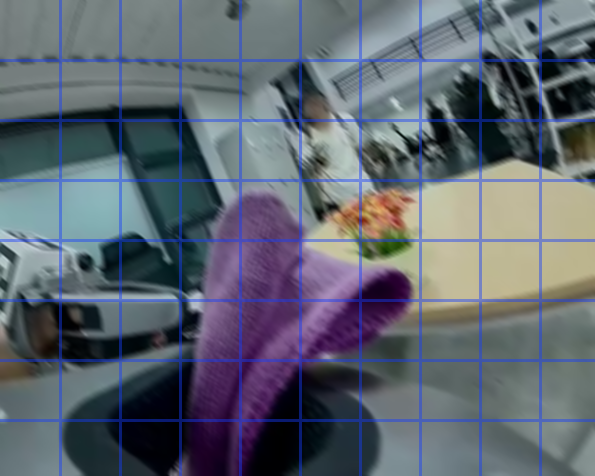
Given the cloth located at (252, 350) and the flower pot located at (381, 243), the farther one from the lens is the flower pot.
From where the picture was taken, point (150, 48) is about 5.5 feet away.
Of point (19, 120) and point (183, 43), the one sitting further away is point (183, 43).
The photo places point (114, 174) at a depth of 6.2 feet.
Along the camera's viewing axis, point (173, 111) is 8.6 feet out.
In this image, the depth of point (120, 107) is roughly 6.4 feet.
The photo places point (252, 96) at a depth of 11.4 feet.
